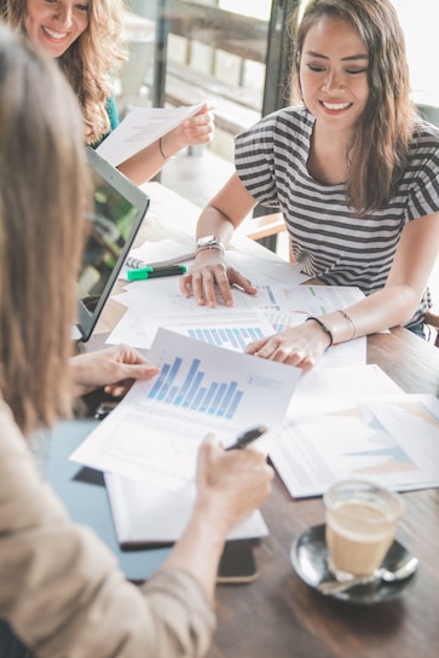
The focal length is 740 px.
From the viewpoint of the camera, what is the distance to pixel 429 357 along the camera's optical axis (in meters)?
1.31

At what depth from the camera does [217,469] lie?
2.88ft

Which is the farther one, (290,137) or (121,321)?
(290,137)

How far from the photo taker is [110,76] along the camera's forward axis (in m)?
2.32

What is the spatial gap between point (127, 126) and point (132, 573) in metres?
1.21

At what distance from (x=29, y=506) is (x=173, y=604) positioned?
0.55 ft

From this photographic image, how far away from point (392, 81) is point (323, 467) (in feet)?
3.22

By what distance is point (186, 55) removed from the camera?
153 inches

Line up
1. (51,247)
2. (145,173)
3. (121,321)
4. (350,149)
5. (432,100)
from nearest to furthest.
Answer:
(51,247), (121,321), (350,149), (145,173), (432,100)

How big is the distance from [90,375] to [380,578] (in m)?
0.53

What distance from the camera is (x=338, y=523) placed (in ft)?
2.62

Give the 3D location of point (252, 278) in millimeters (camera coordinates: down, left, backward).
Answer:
(-108, -70, -1587)

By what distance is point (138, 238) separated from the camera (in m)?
1.77

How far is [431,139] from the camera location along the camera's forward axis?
164 centimetres

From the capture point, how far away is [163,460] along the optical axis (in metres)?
0.96

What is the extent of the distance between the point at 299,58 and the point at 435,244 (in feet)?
1.80

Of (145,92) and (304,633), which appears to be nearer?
(304,633)

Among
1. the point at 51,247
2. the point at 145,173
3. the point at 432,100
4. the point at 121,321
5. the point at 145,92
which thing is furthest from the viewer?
the point at 145,92

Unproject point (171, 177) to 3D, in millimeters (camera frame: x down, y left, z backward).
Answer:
(-880, 280, -4288)

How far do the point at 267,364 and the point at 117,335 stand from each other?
0.33 metres

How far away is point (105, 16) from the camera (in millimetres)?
1991

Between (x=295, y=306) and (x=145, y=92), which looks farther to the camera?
(x=145, y=92)

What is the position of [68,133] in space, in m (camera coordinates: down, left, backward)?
(-0.18, 0.14, -0.68)
